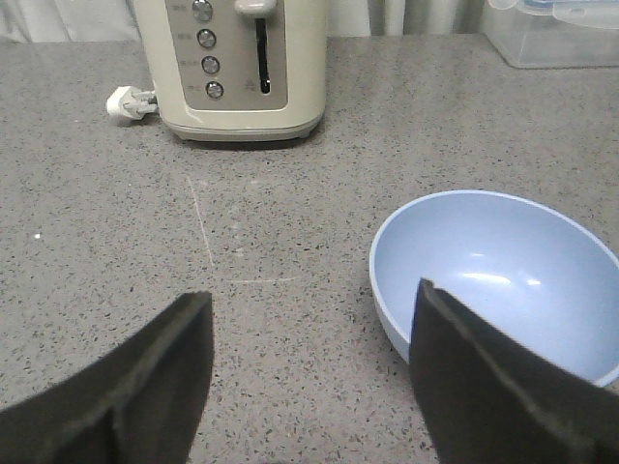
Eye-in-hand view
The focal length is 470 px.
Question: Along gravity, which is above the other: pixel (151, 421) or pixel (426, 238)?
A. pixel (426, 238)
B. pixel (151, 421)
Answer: B. pixel (151, 421)

